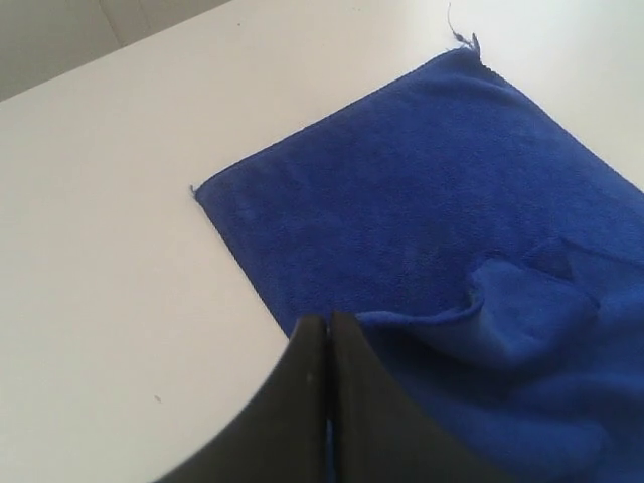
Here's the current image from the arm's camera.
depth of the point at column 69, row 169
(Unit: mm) about 428 millimetres
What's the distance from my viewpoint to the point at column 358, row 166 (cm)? about 40.2 centimetres
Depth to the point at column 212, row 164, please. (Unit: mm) about 423 millimetres
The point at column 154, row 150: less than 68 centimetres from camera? yes
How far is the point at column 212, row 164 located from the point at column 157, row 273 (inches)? about 4.2 inches
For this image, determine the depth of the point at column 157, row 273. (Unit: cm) about 36.9 centimetres
